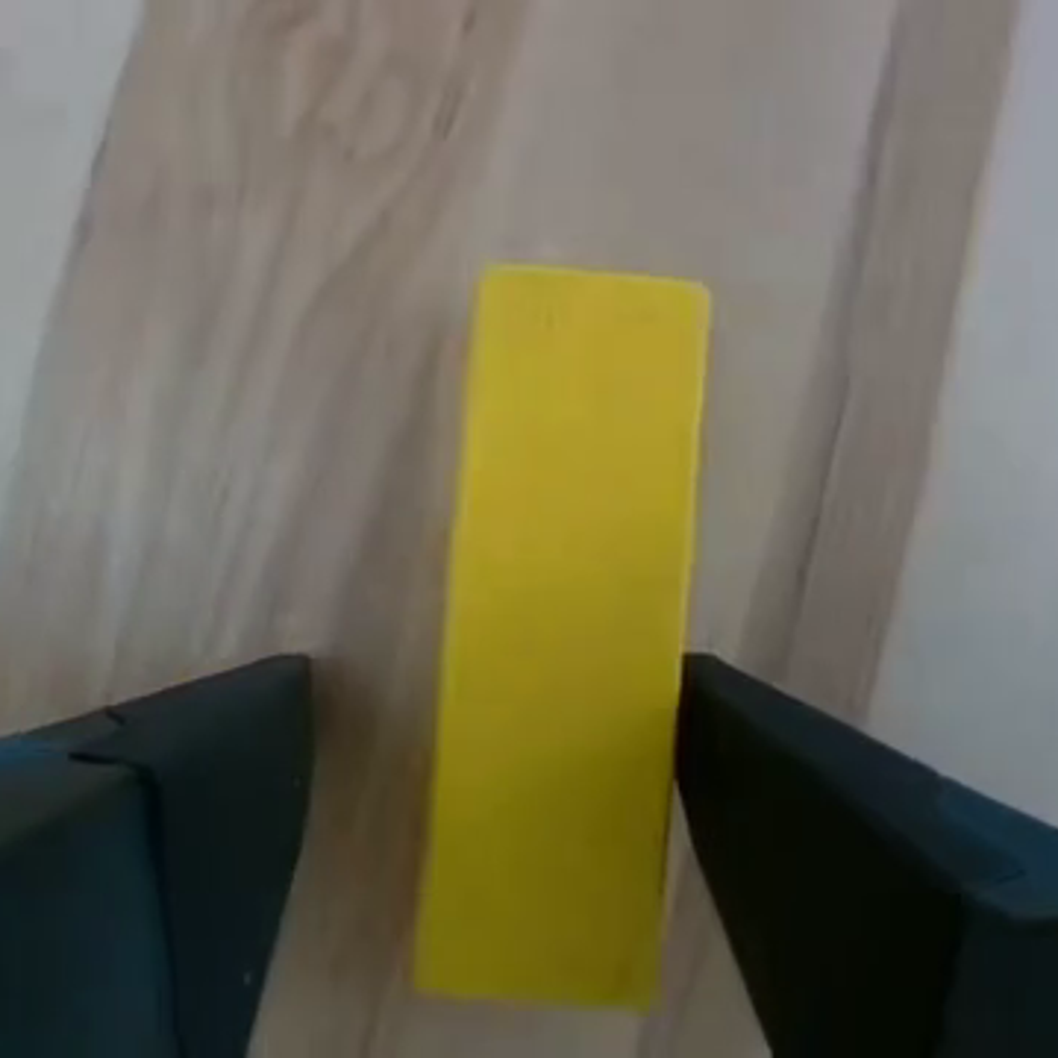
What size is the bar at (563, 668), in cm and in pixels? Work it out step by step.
True span ≈ 7.1 cm
Edges: (533, 1002), (599, 270)
Span in the image = √((599 − 533)² + (1002 − 270)²) = 735 px
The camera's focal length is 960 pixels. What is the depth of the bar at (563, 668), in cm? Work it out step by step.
Depth = focal length × true span ÷ span in the image = 960 × 7.1 ÷ 735 = 9.3 cm
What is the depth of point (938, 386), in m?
0.110
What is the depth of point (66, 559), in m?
0.111
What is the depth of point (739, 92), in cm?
11.1
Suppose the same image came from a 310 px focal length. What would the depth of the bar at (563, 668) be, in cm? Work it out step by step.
Depth = focal length × true span ÷ span in the image = 310 × 7.1 ÷ 735 = 3.0 cm
